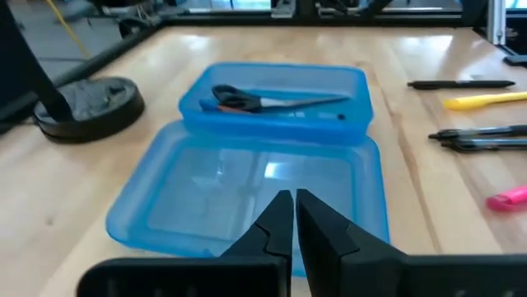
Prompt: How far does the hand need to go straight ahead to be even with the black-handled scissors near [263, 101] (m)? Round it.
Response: Approx. 0.27 m.

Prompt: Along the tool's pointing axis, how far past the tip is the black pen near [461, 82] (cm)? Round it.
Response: That'd be 30 cm.

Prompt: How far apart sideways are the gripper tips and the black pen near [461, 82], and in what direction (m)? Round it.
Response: Approximately 0.28 m right.

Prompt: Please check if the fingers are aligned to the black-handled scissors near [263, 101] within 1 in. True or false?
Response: true

